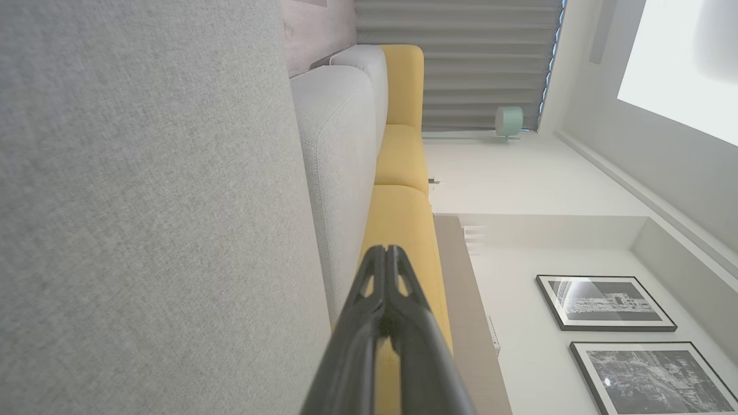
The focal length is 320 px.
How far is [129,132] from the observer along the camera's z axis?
0.497 ft

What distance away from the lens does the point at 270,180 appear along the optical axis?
302 mm

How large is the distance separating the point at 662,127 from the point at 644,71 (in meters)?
0.480

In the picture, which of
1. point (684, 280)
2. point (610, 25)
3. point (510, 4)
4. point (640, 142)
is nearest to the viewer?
point (684, 280)

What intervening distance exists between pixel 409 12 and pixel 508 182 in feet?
6.737

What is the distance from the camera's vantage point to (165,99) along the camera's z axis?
17.4 cm

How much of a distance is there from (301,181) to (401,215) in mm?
1146

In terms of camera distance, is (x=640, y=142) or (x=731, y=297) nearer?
(x=731, y=297)

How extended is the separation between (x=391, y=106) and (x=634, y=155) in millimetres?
2066

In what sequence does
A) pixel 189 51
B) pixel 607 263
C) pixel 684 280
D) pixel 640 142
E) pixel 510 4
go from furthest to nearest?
1. pixel 510 4
2. pixel 640 142
3. pixel 607 263
4. pixel 684 280
5. pixel 189 51

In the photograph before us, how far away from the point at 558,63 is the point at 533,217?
2203mm

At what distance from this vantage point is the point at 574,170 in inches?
109.83

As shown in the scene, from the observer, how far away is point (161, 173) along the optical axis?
171 mm

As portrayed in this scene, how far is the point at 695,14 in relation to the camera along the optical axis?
75.37 inches

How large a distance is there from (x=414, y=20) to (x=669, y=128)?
8.097 feet

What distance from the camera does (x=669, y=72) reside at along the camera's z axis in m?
2.123

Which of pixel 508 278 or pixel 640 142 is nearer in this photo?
pixel 508 278

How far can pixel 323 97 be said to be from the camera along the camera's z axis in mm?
875

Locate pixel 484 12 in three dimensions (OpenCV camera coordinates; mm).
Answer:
(1167, -1975, 3242)

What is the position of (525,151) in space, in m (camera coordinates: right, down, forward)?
(1.611, -0.581, 3.248)

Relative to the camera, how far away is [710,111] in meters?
1.795

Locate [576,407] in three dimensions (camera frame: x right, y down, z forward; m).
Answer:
(0.885, 0.854, 1.241)

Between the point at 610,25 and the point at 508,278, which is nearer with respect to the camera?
the point at 508,278
